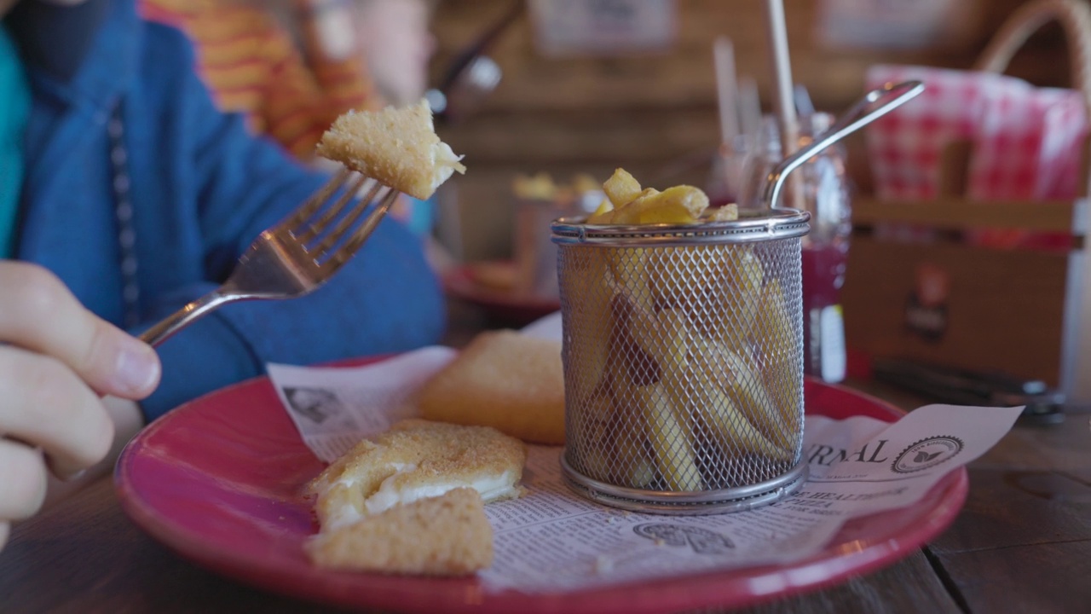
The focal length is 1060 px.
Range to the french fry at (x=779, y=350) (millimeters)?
approx. 348 mm
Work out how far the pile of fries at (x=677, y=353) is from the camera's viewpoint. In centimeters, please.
approx. 33.5 cm
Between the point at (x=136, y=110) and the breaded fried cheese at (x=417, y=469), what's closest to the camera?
the breaded fried cheese at (x=417, y=469)
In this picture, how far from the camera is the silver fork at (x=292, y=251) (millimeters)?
approx. 390 mm
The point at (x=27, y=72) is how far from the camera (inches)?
approx. 21.0 in
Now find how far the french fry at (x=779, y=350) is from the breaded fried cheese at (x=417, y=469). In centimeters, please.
approx. 12.5 cm
